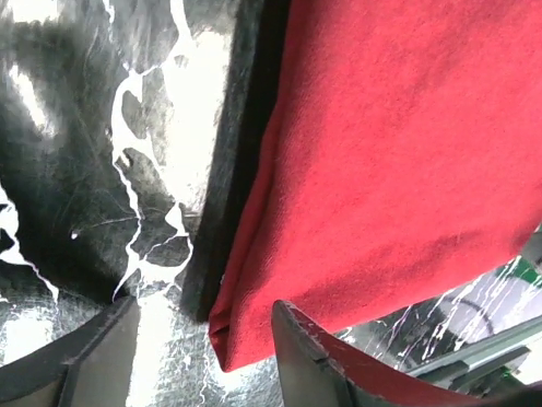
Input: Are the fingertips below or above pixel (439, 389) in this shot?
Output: Above.
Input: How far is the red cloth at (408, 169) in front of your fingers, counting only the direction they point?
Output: ~6 centimetres.
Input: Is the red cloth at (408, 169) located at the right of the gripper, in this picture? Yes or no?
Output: Yes.
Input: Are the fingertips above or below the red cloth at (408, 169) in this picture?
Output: Below.
